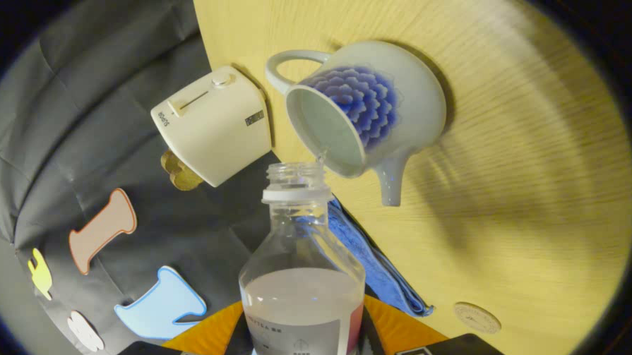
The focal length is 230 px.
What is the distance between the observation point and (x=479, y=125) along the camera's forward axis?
0.339 ft

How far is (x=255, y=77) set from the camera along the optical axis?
0.936 feet

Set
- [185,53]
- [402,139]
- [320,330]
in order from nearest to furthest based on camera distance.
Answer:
1. [320,330]
2. [402,139]
3. [185,53]

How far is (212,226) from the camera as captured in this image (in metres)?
0.446

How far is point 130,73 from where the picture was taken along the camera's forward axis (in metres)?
0.294

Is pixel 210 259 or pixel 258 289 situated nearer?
pixel 258 289

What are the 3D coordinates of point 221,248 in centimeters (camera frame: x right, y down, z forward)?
(-20.5, 17.3, 43.5)

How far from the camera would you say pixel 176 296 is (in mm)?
382

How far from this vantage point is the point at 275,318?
0.079 meters

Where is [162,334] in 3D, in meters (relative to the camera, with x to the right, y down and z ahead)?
(-0.391, 0.448, 0.340)

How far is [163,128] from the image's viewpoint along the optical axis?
0.788 ft

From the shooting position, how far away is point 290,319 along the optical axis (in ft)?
0.255

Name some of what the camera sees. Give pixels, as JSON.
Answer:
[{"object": "round coaster", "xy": [477, 317]}, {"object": "clear water bottle", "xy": [302, 296]}, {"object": "table", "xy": [538, 176]}, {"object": "blue cloth", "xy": [382, 268]}, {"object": "white teapot", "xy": [371, 109]}]

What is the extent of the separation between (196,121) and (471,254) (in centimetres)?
35.8

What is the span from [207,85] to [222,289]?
452mm

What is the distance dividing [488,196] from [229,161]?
0.367 m

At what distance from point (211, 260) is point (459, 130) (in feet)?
1.641

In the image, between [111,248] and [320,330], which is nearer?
[320,330]
